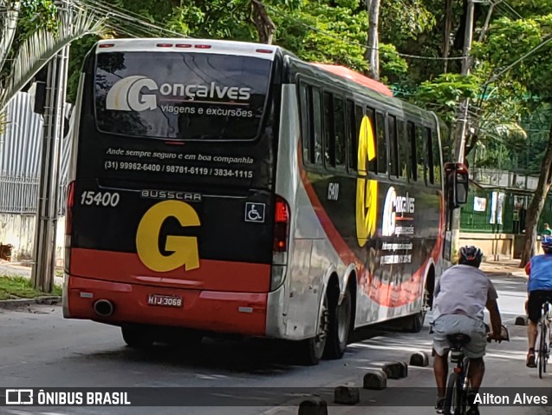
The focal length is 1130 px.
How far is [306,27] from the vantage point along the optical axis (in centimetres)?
3077

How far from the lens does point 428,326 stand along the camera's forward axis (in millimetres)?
20858

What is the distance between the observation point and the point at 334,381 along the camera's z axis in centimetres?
1232

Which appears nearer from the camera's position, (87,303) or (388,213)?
(87,303)

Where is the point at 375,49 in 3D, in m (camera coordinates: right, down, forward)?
(2.41, -3.82, 27.20)

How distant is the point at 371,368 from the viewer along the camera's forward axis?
1387cm

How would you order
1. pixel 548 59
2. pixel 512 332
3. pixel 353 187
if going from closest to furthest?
pixel 353 187 < pixel 512 332 < pixel 548 59

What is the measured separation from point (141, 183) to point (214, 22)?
1748 cm

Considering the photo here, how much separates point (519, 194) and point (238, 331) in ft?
150

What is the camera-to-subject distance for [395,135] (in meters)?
16.5

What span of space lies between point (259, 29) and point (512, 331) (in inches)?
431

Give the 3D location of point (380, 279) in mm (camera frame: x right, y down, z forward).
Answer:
(1500, 1023, 16124)

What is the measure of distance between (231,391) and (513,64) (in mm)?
21696

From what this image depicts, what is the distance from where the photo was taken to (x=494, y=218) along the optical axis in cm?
5128

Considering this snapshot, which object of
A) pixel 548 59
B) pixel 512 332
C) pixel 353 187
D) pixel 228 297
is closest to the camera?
pixel 228 297

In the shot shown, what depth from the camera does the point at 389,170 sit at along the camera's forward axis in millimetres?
16093

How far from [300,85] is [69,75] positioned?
19.4 metres

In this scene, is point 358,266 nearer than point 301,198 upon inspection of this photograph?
No

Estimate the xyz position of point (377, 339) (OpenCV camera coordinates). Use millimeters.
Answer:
(1594, 2078, 17718)

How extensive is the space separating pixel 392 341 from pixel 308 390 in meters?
6.23

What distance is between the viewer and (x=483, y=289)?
30.1 feet

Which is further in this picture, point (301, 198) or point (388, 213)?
point (388, 213)

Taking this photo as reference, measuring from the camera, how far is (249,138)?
1197 cm
